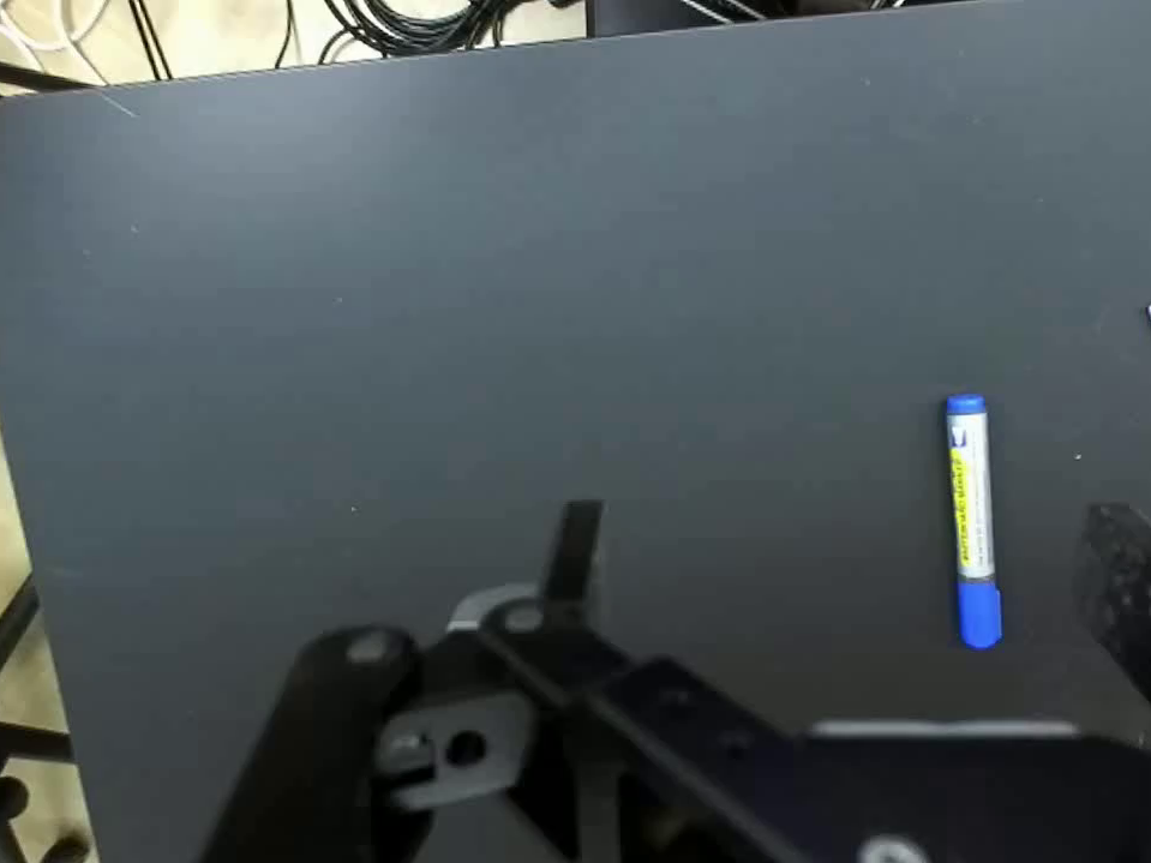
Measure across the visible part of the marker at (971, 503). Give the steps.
Physical size ≈ 13.5 cm
Edges: (964, 394), (982, 649)
Size in the image = √((982 - 964)² + (649 - 394)²) = 256 px
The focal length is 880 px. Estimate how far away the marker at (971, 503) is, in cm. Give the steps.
Distance = focal length · physical size / size in the image = 880 · 13.5 / 256 = 46.4 cm
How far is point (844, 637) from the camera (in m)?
0.47
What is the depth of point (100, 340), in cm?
47.1
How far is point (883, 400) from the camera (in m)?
0.44
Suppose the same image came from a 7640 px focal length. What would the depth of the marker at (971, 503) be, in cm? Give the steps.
Distance = focal length · physical size / size in the image = 7640 · 13.5 / 256 = 402.9 cm
